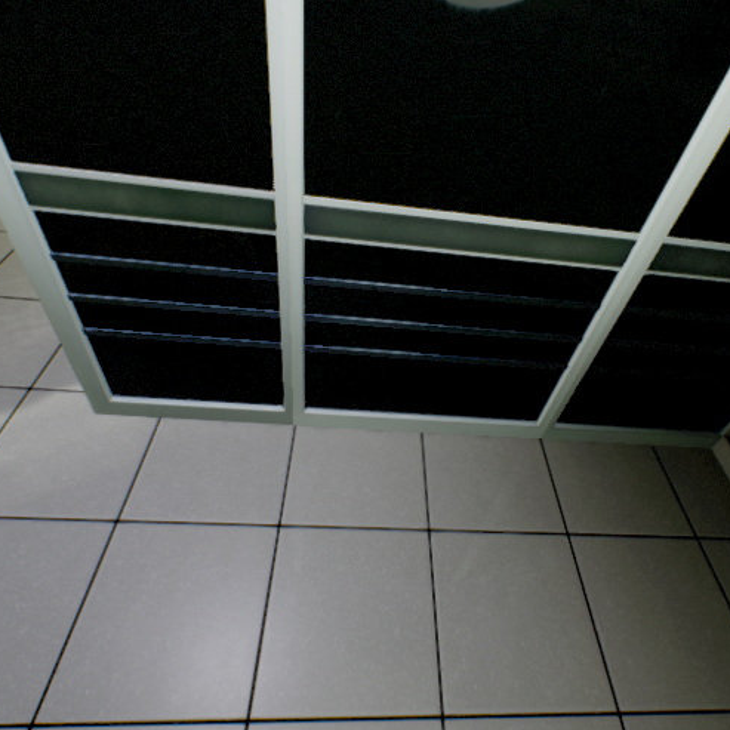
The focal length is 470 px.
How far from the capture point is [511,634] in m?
1.45

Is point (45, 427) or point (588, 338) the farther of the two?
point (45, 427)

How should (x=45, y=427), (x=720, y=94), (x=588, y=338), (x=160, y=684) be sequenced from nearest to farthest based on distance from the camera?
(x=720, y=94) < (x=160, y=684) < (x=588, y=338) < (x=45, y=427)

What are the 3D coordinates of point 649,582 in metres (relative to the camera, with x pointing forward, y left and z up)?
(1.57, -0.96, -0.73)

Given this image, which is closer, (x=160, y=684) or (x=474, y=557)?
(x=160, y=684)

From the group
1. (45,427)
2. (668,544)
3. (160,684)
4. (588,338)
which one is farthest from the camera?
(45,427)

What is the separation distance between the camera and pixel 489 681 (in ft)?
4.49

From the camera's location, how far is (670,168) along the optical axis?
1.11 m

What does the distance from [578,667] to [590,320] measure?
1.04 meters

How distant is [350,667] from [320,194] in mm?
1283

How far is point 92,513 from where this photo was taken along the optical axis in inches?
64.0

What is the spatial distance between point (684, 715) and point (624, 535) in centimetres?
51

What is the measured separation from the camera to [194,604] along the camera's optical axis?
1.46 m

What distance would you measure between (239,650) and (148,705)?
0.23m

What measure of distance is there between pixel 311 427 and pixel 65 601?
874 mm

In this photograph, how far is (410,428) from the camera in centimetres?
191

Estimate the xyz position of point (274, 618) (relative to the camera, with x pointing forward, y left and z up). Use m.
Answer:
(1.45, 0.25, -0.72)

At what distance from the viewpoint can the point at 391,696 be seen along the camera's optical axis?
134cm

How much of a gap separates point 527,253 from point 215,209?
0.86 m

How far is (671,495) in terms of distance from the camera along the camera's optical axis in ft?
5.92

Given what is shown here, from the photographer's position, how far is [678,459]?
1.92 metres

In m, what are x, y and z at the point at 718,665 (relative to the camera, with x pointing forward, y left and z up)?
(1.42, -1.08, -0.91)

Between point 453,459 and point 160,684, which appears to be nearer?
point 160,684
